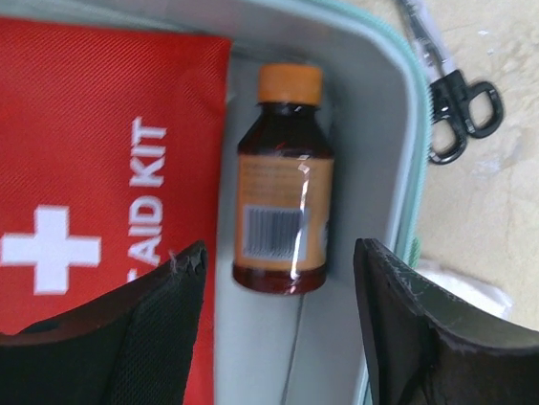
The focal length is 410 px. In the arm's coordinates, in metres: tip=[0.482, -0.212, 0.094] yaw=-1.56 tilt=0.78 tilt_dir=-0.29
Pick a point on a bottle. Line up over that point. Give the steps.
Bottle: at (285, 150)
Going straight down, the gripper lands at: (274, 233)
Error right in the image ~ 0.005 m
Error up in the image ~ 0.034 m
Image right, in the arm's axes = (cos(yaw), sin(yaw)) = (cos(-1.56), sin(-1.56)) = (0.011, -1.000)
Image up, in the arm's axes = (-sin(yaw), cos(yaw)) = (1.000, 0.011)
Move = error right * image right + error up * image up = 0.005 * (0.011, -1.000) + 0.034 * (1.000, 0.011) = (0.034, -0.005) m
Target = tip + move = (0.482, -0.212) + (0.034, -0.005) = (0.516, -0.217) m
Distance to move = sqrt(0.034**2 + (-0.005)**2) = 0.034 m
Lined up already (within 0.02 m)? 0.034 >= 0.02, so no
